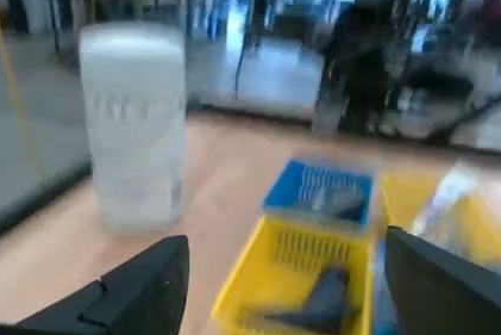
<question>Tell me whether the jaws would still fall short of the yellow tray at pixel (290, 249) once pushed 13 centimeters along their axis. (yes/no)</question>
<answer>Yes</answer>
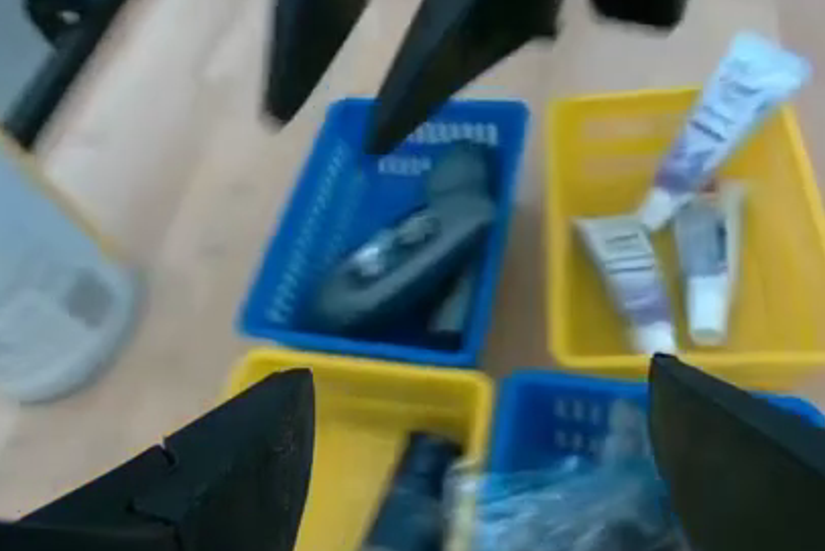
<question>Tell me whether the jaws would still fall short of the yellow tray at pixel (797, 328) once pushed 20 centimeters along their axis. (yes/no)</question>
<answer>No</answer>
